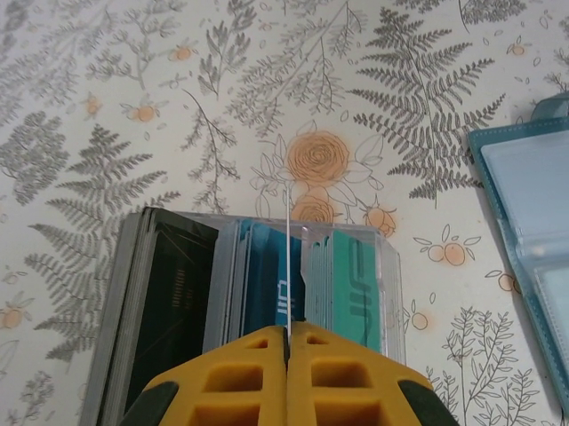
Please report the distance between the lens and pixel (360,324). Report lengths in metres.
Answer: about 0.152 metres
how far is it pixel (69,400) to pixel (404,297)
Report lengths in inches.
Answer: about 7.5 inches
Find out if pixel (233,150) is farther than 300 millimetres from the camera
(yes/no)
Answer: no
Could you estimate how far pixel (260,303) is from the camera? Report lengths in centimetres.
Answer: about 13.9 centimetres
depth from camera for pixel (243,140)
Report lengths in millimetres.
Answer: about 236 millimetres
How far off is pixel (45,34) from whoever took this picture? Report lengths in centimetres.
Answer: about 29.3 centimetres
